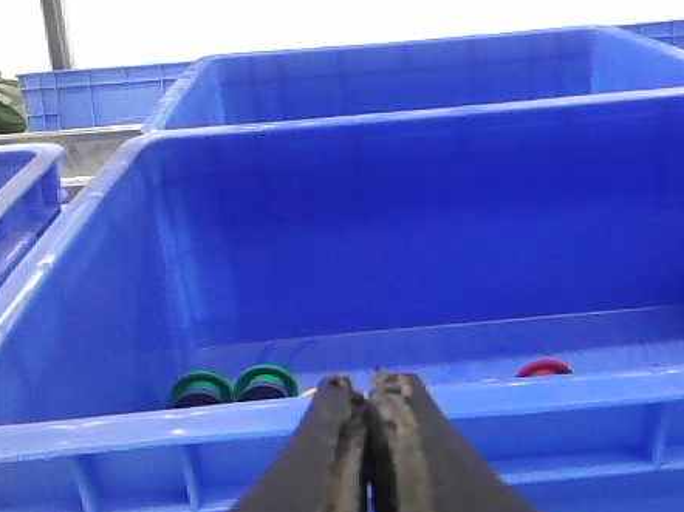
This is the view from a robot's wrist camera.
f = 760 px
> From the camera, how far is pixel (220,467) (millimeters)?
213 mm
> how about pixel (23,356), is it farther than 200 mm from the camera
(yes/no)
yes
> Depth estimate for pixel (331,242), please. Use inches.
20.4 in
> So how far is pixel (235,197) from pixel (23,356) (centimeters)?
24.2 cm
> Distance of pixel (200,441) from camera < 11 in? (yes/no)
yes
